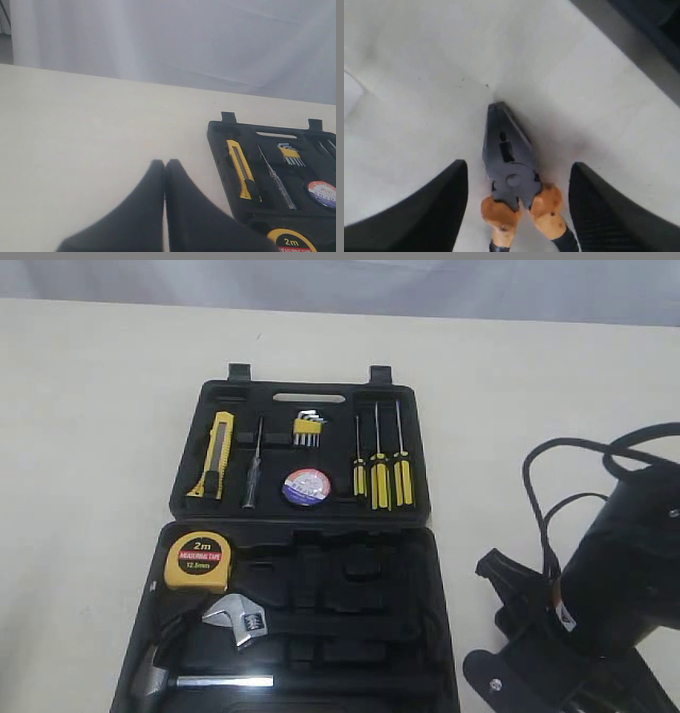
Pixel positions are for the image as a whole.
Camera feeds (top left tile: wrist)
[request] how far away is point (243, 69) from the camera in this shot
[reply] It's roughly 113.8 centimetres from the lens.
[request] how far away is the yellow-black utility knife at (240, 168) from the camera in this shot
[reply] It's roughly 38.6 centimetres from the lens.
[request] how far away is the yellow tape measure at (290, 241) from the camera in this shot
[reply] It's roughly 28.9 centimetres from the lens.
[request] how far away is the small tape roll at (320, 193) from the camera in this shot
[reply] It's roughly 36.2 centimetres from the lens.
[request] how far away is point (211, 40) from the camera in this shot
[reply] It's roughly 105.9 centimetres from the lens.
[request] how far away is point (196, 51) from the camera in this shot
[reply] It's roughly 107.4 centimetres from the lens.
